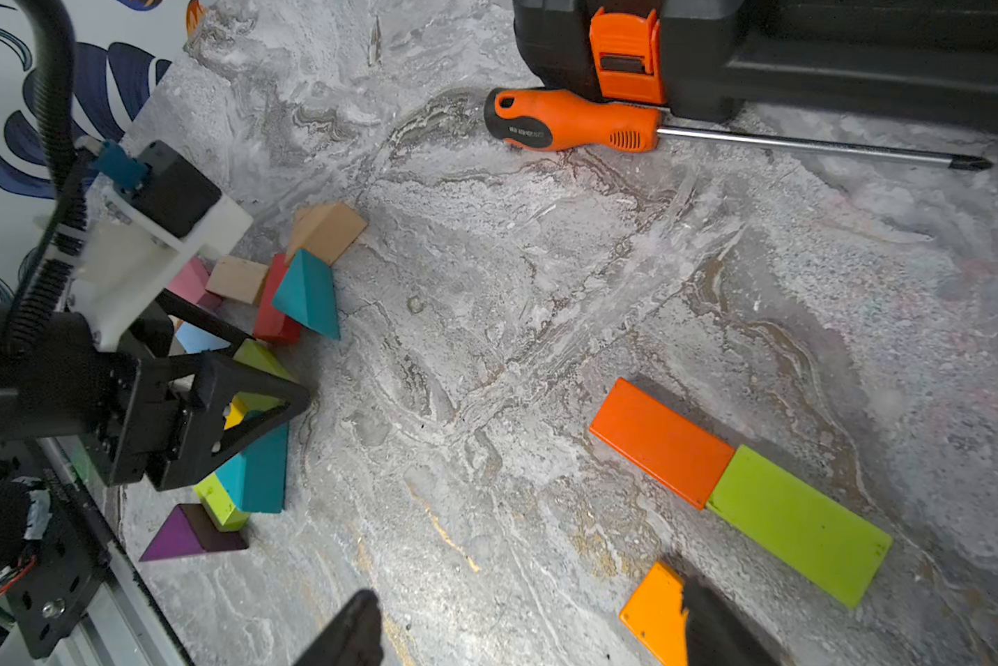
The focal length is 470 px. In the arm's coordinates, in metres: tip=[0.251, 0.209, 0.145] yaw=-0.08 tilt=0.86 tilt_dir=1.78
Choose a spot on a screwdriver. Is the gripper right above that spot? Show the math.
Screwdriver: pixel (544, 120)
Spot straight below the gripper: (631, 572)
Gap right in the picture ≈ -0.030 m
Gap up in the picture ≈ 0.227 m
Picture right, in the arm's axes = (cos(yaw), sin(yaw)) = (cos(-0.08), sin(-0.08)) = (0.997, -0.080)
Picture up, in the arm's axes = (-sin(yaw), cos(yaw)) = (0.080, 0.997)
Move = gap right · picture right + gap up · picture up = -0.030 · (0.997, -0.080) + 0.227 · (0.080, 0.997) = (-0.012, 0.229) m
New position = tip + move = (0.251, 0.209) + (-0.012, 0.229) = (0.239, 0.438) m
Length of the move = √((-0.012)² + 0.229²) = 0.229 m
Lined up (within 0.02 m)? 0.229 ≥ 0.02, so no
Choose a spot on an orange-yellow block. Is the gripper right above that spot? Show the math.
Orange-yellow block: pixel (651, 614)
Spot straight below the gripper: (631, 572)
Gap right in the picture ≈ 0.009 m
Gap up in the picture ≈ -0.014 m
Picture right, in the arm's axes = (cos(yaw), sin(yaw)) = (cos(-0.08), sin(-0.08)) = (0.997, -0.080)
Picture up, in the arm's axes = (-sin(yaw), cos(yaw)) = (0.080, 0.997)
Move = gap right · picture right + gap up · picture up = 0.009 · (0.997, -0.080) + (-0.014) · (0.080, 0.997) = (0.008, -0.015) m
New position = tip + move = (0.251, 0.209) + (0.008, -0.015) = (0.259, 0.194) m
Length of the move = √(0.008² + (-0.015)²) = 0.017 m
Lined up (within 0.02 m)? 0.017 < 0.02, so yes
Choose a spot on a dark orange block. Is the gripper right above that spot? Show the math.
Dark orange block: pixel (674, 451)
Spot straight below the gripper: (631, 572)
Gap right in the picture ≈ 0.025 m
Gap up in the picture ≈ 0.048 m
Picture right, in the arm's axes = (cos(yaw), sin(yaw)) = (cos(-0.08), sin(-0.08)) = (0.997, -0.080)
Picture up, in the arm's axes = (-sin(yaw), cos(yaw)) = (0.080, 0.997)
Move = gap right · picture right + gap up · picture up = 0.025 · (0.997, -0.080) + 0.048 · (0.080, 0.997) = (0.029, 0.046) m
New position = tip + move = (0.251, 0.209) + (0.029, 0.046) = (0.280, 0.255) m
Length of the move = √(0.029² + 0.046²) = 0.054 m
Lined up (within 0.02 m)? 0.054 ≥ 0.02, so no
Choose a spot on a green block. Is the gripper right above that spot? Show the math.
Green block: pixel (776, 509)
Spot straight below the gripper: (631, 572)
Gap right in the picture ≈ 0.062 m
Gap up in the picture ≈ 0.024 m
Picture right, in the arm's axes = (cos(yaw), sin(yaw)) = (cos(-0.08), sin(-0.08)) = (0.997, -0.080)
Picture up, in the arm's axes = (-sin(yaw), cos(yaw)) = (0.080, 0.997)
Move = gap right · picture right + gap up · picture up = 0.062 · (0.997, -0.080) + 0.024 · (0.080, 0.997) = (0.064, 0.019) m
New position = tip + move = (0.251, 0.209) + (0.064, 0.019) = (0.315, 0.228) m
Length of the move = √(0.064² + 0.019²) = 0.067 m
Lined up (within 0.02 m)? 0.067 ≥ 0.02, so no
